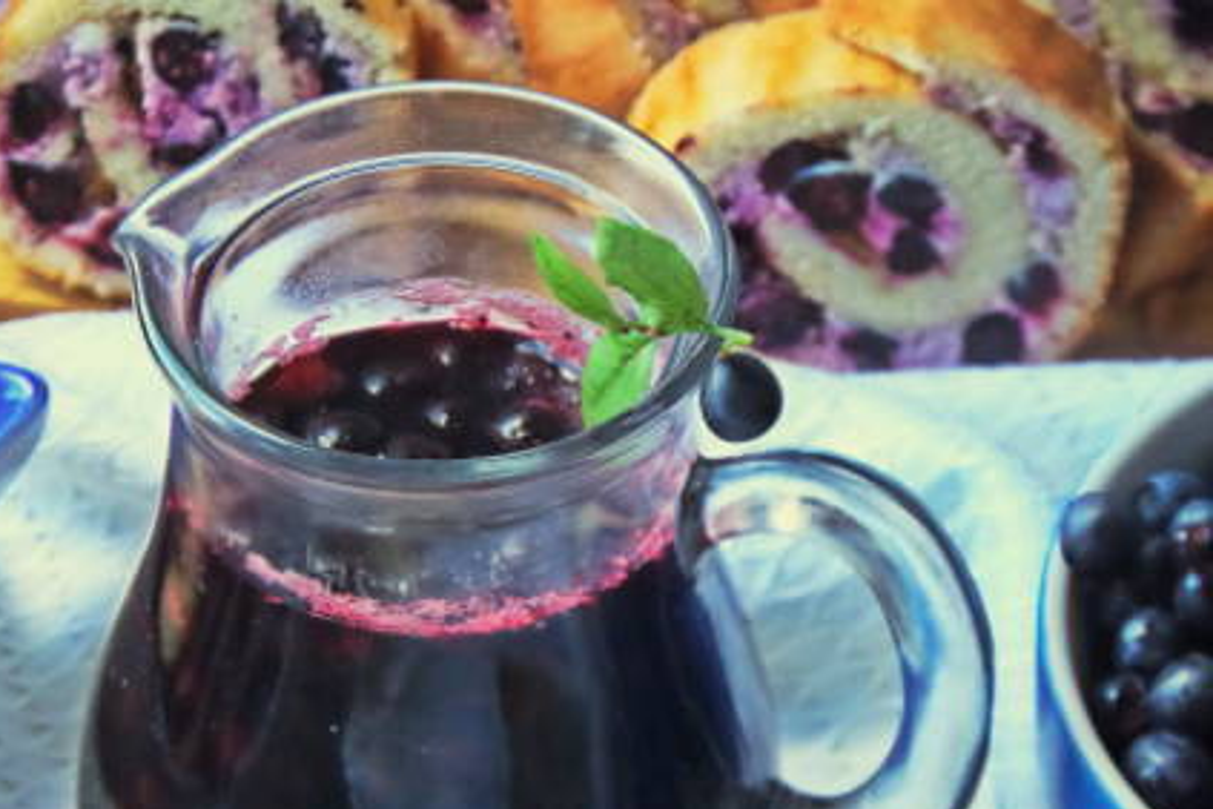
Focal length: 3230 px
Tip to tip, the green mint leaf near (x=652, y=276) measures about 2 cm.
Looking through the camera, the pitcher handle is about 48 cm away.
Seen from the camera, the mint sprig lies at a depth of 46 cm.
